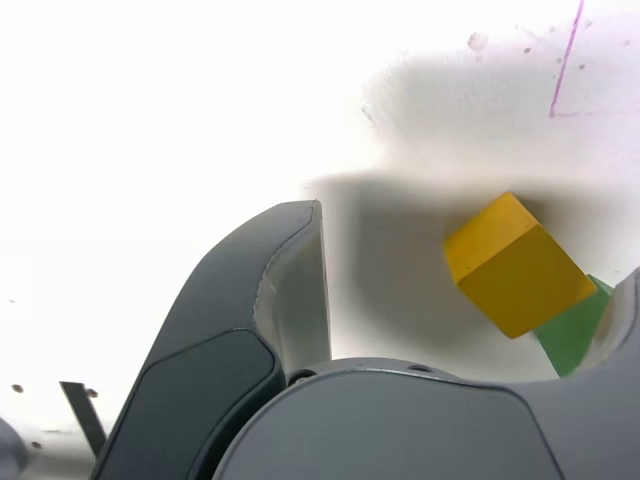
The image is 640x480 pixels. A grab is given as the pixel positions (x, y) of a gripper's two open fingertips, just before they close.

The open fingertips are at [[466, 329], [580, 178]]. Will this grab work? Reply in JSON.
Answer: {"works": true}

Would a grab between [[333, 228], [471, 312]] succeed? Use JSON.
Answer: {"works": false, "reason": "slips"}

